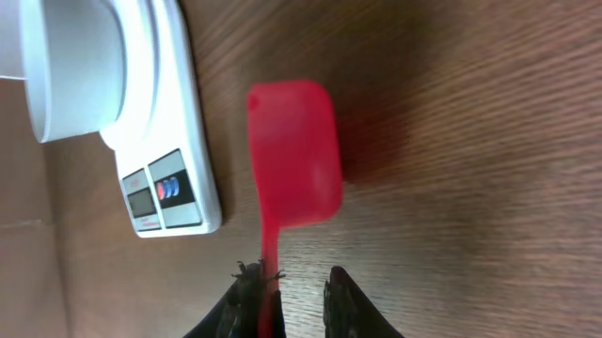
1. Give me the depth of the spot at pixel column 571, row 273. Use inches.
3.5 in
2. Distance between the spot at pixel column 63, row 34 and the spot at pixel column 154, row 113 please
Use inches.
2.7 in
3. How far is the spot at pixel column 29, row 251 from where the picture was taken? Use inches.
31.7 in
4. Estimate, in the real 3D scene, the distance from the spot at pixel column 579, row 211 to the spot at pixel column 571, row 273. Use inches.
0.7 in
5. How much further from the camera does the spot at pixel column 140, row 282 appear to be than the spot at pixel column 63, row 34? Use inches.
6.8 in
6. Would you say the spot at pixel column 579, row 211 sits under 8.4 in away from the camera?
Yes
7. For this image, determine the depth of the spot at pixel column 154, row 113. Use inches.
8.9 in
